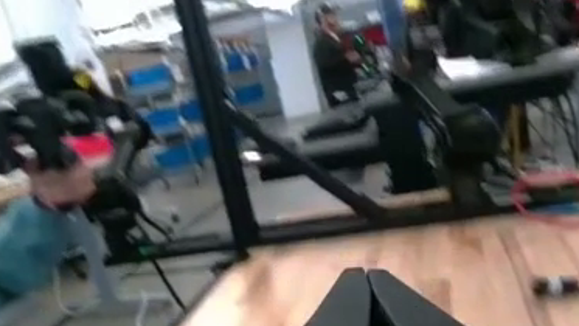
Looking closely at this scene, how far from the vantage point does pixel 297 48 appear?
394.2 centimetres

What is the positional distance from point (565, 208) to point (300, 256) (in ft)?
1.187

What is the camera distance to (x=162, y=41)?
3376 millimetres

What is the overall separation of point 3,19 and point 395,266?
2.945m

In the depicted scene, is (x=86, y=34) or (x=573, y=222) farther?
(x=86, y=34)

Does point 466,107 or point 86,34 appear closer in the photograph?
point 466,107

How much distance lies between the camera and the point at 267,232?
0.799 metres

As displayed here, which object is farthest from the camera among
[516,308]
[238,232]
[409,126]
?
[409,126]

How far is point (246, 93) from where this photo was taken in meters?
3.948

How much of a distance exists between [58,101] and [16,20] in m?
2.467

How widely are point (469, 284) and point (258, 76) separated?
356.2 centimetres

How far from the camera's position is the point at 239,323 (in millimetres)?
539

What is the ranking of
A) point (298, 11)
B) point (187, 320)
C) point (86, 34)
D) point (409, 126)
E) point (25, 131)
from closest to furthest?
point (187, 320) < point (25, 131) < point (409, 126) < point (86, 34) < point (298, 11)

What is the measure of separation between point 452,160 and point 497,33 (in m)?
0.255

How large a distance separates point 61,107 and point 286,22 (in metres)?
3.381

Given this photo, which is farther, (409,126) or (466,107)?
(409,126)

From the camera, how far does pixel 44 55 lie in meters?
0.686

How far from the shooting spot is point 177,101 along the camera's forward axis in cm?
342.7

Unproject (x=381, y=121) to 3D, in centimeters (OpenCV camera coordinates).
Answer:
(18.9, -8.3, 103.2)

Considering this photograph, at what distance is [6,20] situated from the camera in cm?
284.0

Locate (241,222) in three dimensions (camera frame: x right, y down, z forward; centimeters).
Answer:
(-7.3, 9.4, 77.8)

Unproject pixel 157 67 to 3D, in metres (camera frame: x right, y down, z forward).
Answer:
(-0.848, -0.610, 3.379)

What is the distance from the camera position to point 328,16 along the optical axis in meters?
3.799
